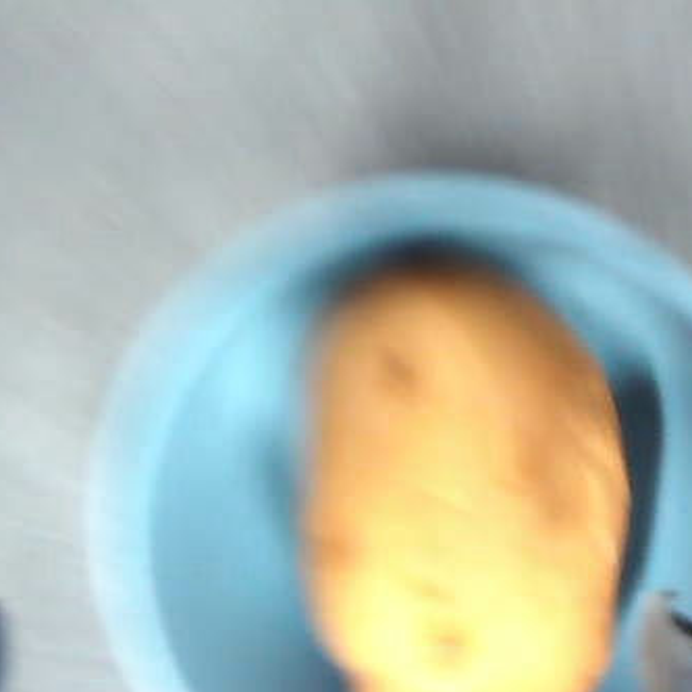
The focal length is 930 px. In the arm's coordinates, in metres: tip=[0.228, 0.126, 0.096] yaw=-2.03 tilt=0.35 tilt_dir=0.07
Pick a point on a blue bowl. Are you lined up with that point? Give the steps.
Blue bowl: at (200, 445)
Spot straight below the gripper: (368, 578)
Error right in the image: about -0.038 m
Error up in the image: about 0.020 m
Image right, in the arm's axes = (cos(yaw), sin(yaw)) = (cos(-2.03), sin(-2.03)) = (-0.443, -0.896)
Image up, in the arm's axes = (-sin(yaw), cos(yaw)) = (0.896, -0.443)
Move = error right * image right + error up * image up = -0.038 * (-0.443, -0.896) + 0.020 * (0.896, -0.443) = (0.035, 0.025) m
Target = tip + move = (0.228, 0.126) + (0.035, 0.025) = (0.263, 0.151) m
Length of the move = sqrt(0.035^2 + 0.025^2) = 0.043 m
Lined up (within 0.02 m)? 0.043 >= 0.02, so no
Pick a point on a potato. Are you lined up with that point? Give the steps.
Potato: at (468, 472)
Spot straight below the gripper: (368, 578)
Error right in the image: about 0.017 m
Error up in the image: about 0.020 m
Image right, in the arm's axes = (cos(yaw), sin(yaw)) = (cos(-2.03), sin(-2.03)) = (-0.443, -0.896)
Image up, in the arm's axes = (-sin(yaw), cos(yaw)) = (0.896, -0.443)
Move = error right * image right + error up * image up = 0.017 * (-0.443, -0.896) + 0.020 * (0.896, -0.443) = (0.010, -0.024) m
Target = tip + move = (0.228, 0.126) + (0.010, -0.024) = (0.238, 0.102) m
Length of the move = sqrt(0.010^2 + (-0.024)^2) = 0.026 m
Lined up (within 0.02 m)? 0.026 >= 0.02, so no
